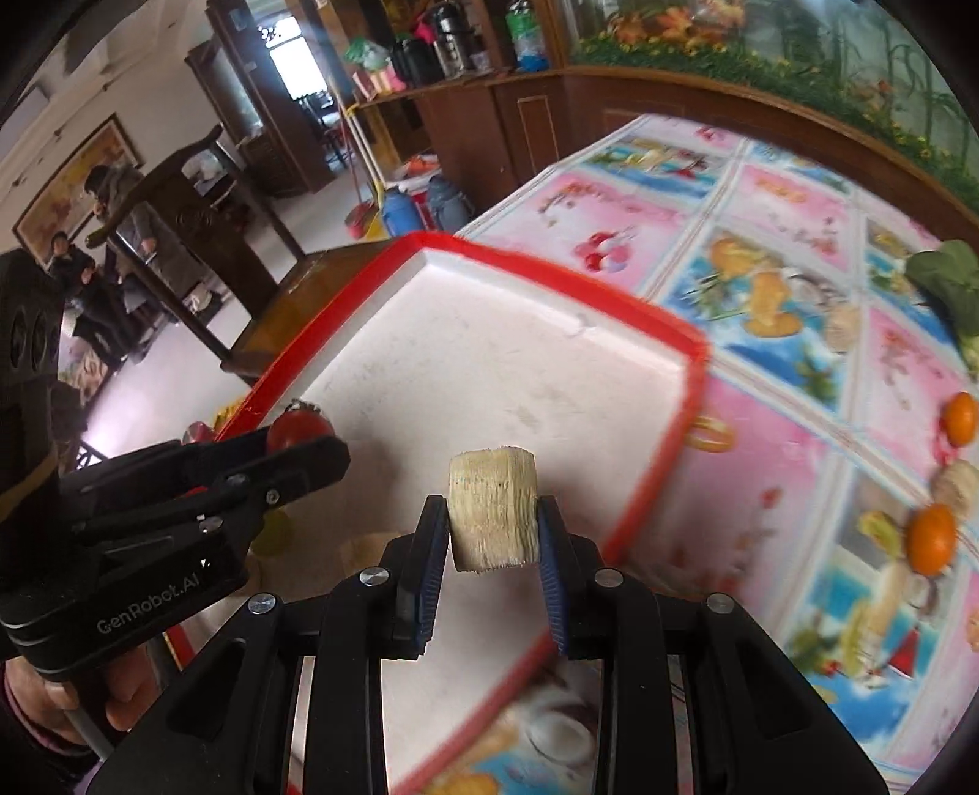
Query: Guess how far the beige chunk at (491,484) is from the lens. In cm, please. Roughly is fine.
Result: 11 cm
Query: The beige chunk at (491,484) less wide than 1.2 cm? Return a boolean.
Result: false
